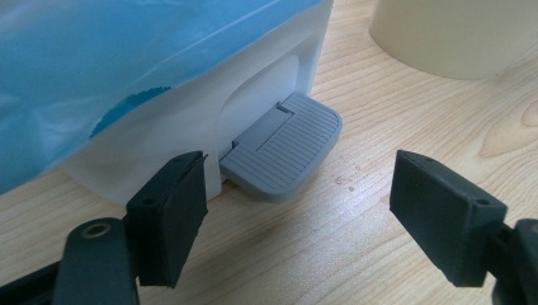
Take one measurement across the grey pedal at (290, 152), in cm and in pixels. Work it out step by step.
Physical size ≈ 4.1 cm
Opposite edges: (255, 123), (313, 171)
Size in the image = sqrt((313 - 255)^2 + (171 - 123)^2) = 75 px
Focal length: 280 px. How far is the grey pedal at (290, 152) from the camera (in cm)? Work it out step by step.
Depth = focal length * physical size / size in the image = 280 * 4.1 / 75 = 15.3 cm
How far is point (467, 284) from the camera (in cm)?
7.2
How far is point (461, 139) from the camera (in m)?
0.193
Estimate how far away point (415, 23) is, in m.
0.219
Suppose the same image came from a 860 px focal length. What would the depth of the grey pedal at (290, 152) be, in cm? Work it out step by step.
Depth = focal length * physical size / size in the image = 860 * 4.1 / 75 = 47.0 cm
